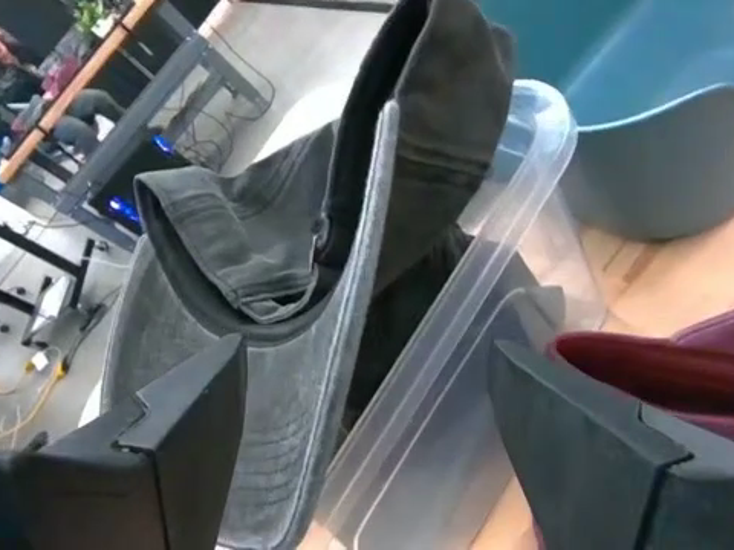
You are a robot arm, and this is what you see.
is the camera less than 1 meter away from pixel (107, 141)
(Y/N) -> N
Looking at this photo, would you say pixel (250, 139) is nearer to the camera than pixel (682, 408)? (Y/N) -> N
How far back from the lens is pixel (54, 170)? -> ~2.56 meters
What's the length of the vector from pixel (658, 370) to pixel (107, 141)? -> ~2.74 meters
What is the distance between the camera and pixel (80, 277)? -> ~3.13 meters
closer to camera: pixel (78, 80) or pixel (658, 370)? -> pixel (658, 370)
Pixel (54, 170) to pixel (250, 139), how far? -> ~1.06 meters
